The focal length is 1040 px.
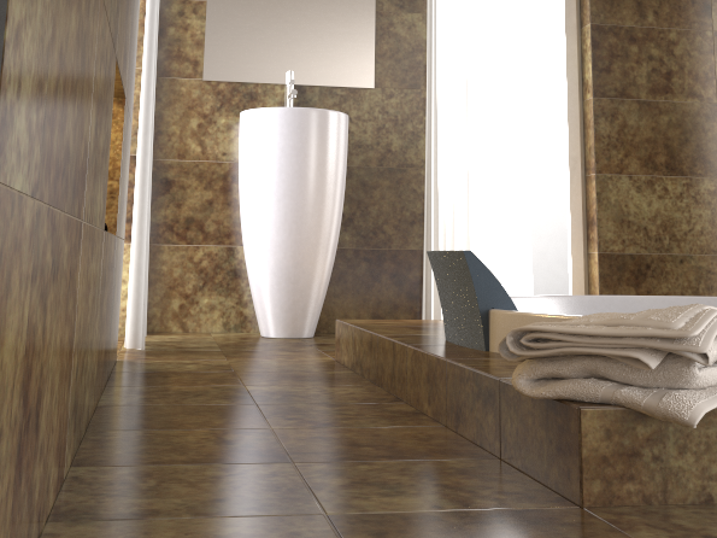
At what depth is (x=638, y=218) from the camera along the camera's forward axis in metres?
4.89

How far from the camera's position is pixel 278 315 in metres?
4.26

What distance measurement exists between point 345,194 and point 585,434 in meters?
3.25

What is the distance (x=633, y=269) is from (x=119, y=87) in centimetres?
302

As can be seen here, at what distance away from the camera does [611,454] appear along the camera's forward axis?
1460 millimetres

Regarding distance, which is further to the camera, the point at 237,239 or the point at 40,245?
the point at 237,239

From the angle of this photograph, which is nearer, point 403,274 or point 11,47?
point 11,47

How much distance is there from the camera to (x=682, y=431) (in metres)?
1.48

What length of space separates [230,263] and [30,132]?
367 centimetres

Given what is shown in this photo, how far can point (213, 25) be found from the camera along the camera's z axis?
4513 mm

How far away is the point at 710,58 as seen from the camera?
195 inches

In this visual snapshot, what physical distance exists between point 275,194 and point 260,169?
0.12 metres

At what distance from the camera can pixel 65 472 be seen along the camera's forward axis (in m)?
1.59

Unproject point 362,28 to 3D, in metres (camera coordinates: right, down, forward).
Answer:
(0.02, -1.08, 4.63)

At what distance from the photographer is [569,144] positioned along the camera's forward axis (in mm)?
4936

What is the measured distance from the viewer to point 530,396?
5.02 ft

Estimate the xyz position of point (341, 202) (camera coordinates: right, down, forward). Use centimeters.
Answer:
(-7, -27, 432)

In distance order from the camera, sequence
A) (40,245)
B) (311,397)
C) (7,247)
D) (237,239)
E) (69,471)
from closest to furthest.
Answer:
(7,247) < (40,245) < (69,471) < (311,397) < (237,239)

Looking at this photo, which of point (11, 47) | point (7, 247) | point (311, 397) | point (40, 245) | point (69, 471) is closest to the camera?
point (11, 47)

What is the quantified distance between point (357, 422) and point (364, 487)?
588 mm

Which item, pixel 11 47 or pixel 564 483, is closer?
pixel 11 47

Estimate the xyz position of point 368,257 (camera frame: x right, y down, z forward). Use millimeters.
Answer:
(42, -55, 4663)

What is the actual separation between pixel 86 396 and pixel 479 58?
3191 millimetres
